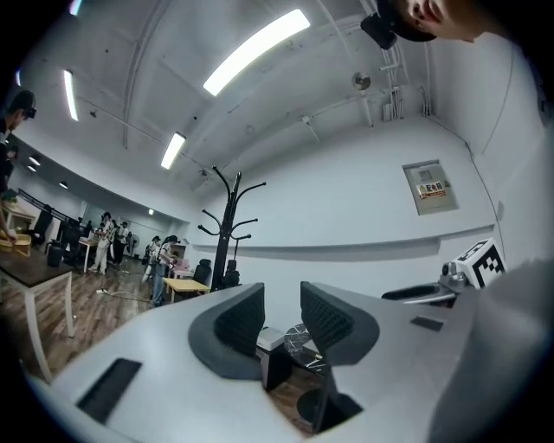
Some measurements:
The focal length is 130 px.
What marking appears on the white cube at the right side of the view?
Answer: The white cube bears a black-and-white, square-patterned marker.
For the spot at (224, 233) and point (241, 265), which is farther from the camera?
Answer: Point (241, 265)
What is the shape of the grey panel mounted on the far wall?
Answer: The grey wall panel is rectangular.
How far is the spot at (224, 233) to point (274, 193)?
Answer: 1.4 m
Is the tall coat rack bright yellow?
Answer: No, it is black.
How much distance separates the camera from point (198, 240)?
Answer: 3.1 m
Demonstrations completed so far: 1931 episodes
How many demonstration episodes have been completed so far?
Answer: 1931 episodes
